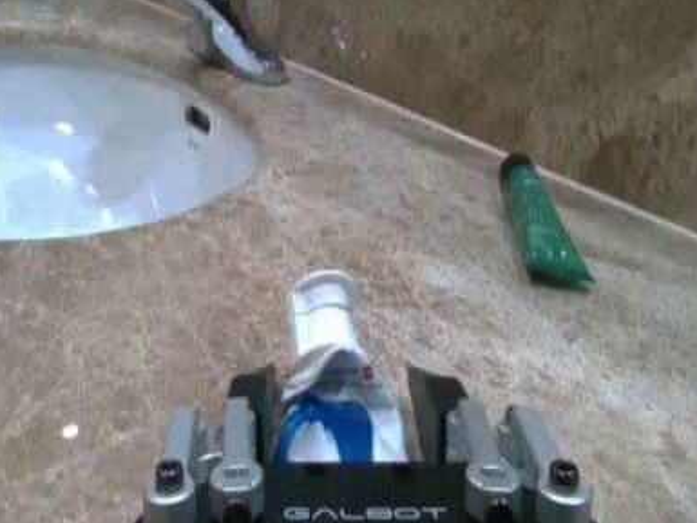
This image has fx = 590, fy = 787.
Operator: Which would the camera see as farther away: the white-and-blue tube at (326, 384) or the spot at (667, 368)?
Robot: The spot at (667, 368)
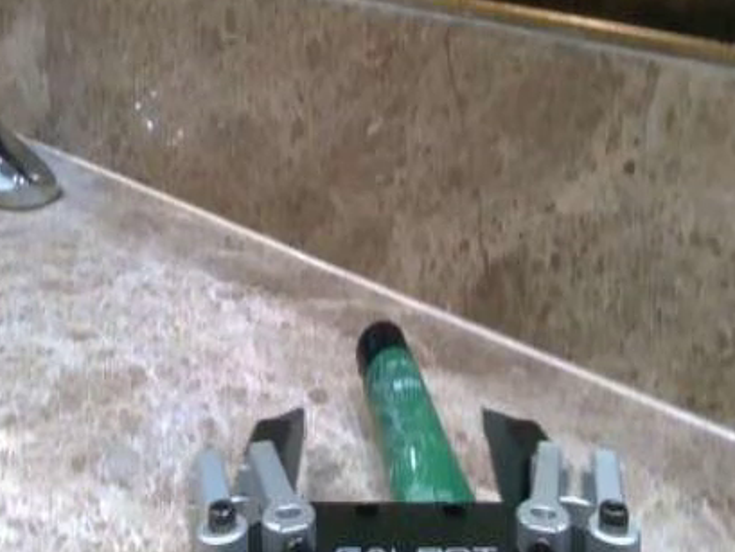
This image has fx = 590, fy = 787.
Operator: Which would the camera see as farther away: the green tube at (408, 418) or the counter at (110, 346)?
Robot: The counter
